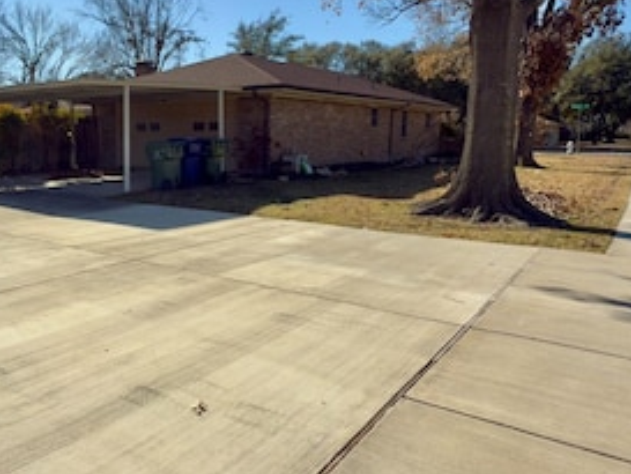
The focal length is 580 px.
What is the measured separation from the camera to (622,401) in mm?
3755

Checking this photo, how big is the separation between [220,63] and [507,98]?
32.4 feet

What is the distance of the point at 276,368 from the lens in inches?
145

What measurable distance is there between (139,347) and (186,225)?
16.6 feet

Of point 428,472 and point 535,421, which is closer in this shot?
point 428,472

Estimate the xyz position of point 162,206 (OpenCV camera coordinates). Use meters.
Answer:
(-2.87, -0.56, 10.51)

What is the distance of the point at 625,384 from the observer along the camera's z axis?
3994mm

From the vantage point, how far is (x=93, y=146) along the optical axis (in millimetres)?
18460

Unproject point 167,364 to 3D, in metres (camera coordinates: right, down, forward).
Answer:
(-0.94, 0.80, 3.57)

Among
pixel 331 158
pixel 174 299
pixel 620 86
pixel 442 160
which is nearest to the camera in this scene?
pixel 174 299

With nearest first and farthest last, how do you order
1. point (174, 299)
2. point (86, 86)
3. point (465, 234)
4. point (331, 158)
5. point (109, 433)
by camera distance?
1. point (109, 433)
2. point (174, 299)
3. point (465, 234)
4. point (86, 86)
5. point (331, 158)

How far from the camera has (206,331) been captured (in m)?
4.19

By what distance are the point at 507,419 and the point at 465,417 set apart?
0.20m

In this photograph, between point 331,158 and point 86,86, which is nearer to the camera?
point 86,86

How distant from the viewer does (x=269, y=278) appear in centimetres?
580

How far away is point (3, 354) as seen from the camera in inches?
135

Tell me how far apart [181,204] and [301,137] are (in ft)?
24.1

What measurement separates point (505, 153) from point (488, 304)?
5.53 meters

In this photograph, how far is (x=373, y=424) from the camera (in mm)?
3121

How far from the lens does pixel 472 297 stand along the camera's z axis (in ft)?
18.7

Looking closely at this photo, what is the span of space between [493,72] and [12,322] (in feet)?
28.4

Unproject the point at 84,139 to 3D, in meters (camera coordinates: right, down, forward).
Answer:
(-7.77, -3.28, 18.25)
